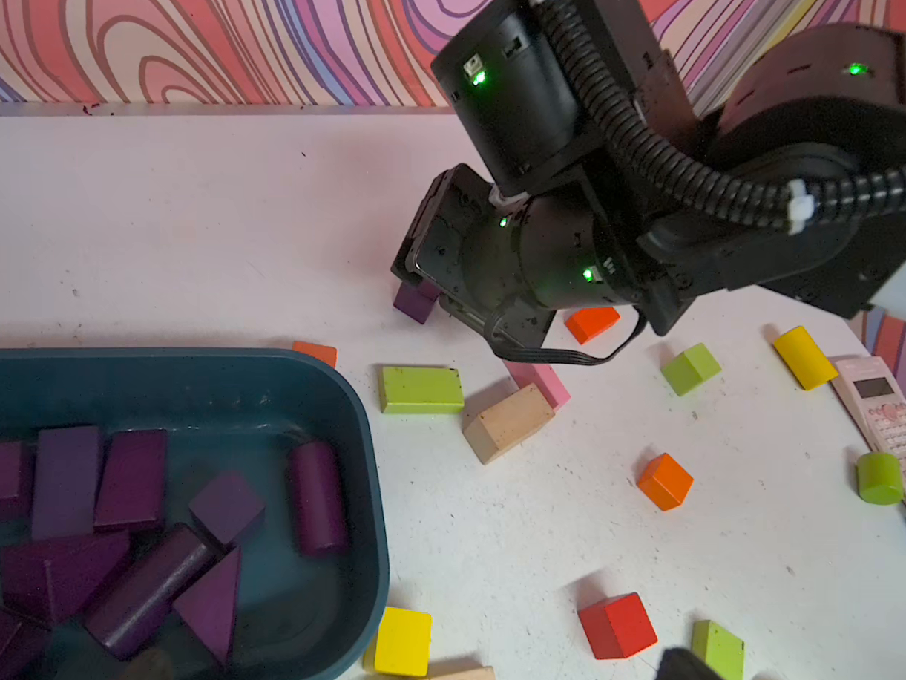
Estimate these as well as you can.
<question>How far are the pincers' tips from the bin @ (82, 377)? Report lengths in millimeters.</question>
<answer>244</answer>
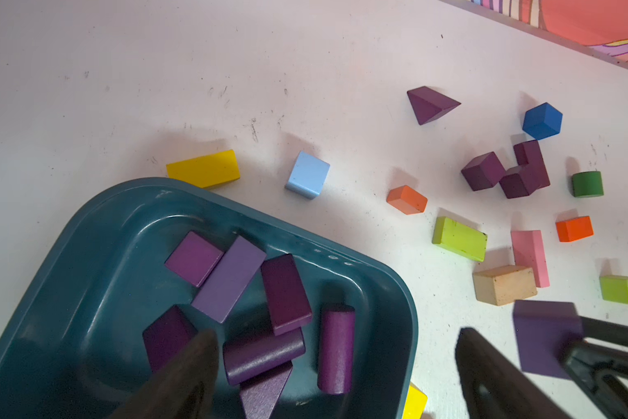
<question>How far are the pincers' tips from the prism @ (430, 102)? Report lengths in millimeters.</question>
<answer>270</answer>
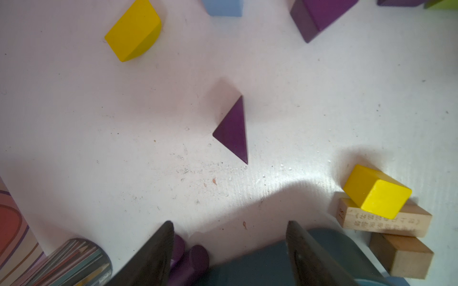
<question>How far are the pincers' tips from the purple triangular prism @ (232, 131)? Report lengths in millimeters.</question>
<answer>72</answer>
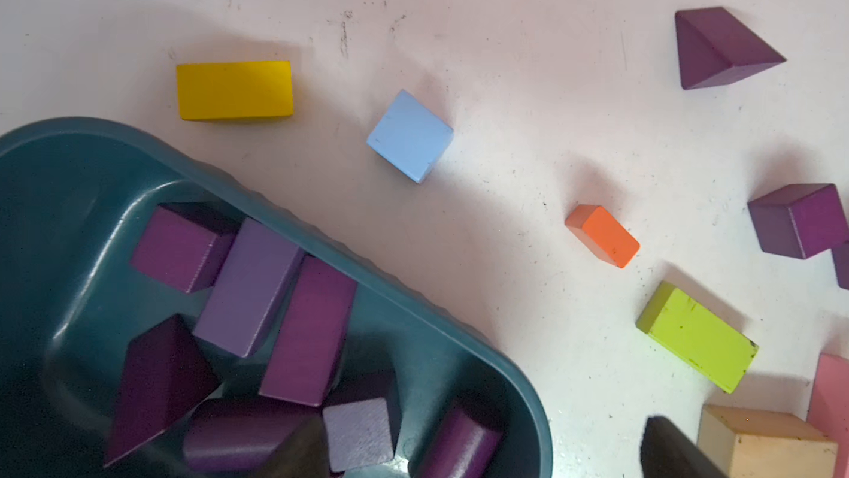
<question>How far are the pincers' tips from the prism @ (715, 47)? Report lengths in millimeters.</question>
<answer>202</answer>
